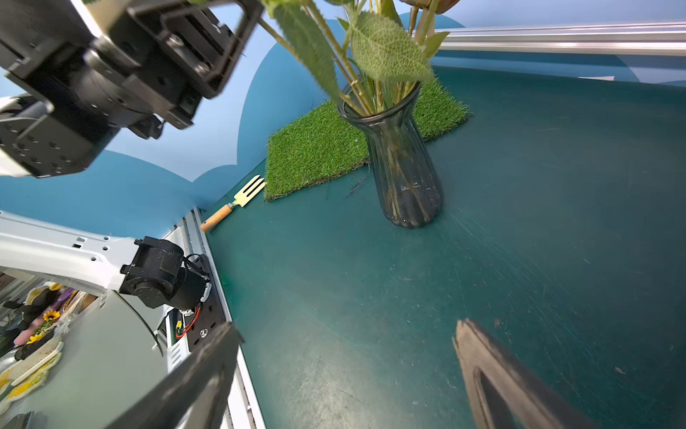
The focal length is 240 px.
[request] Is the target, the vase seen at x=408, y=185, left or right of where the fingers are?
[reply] right
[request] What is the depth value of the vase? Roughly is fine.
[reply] The camera is 34 centimeters from the vase.
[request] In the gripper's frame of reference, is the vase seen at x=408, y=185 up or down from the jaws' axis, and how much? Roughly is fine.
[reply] Move 4 centimeters down.
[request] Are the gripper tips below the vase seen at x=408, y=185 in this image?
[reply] Yes.
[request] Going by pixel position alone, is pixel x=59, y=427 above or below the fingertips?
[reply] Pixel x=59, y=427 appears below the fingertips in the 2D image.
